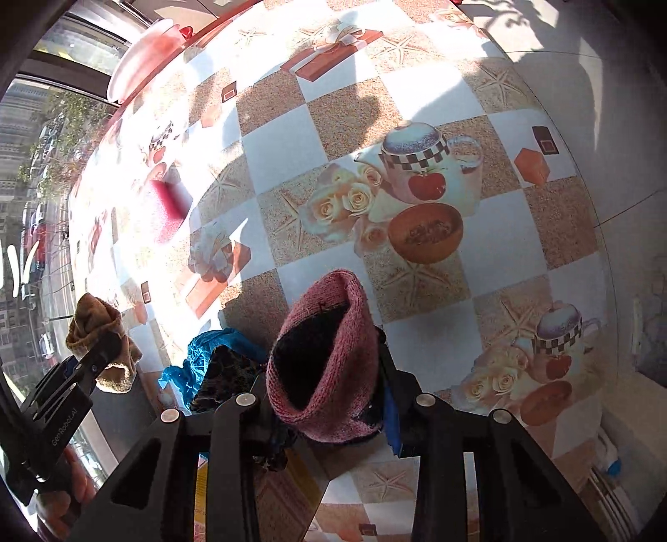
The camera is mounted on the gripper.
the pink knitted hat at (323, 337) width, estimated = 39 mm
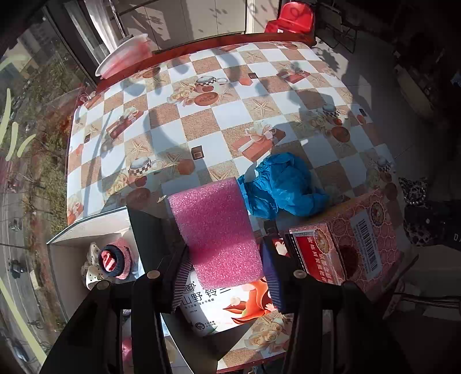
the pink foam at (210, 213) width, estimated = 40 mm
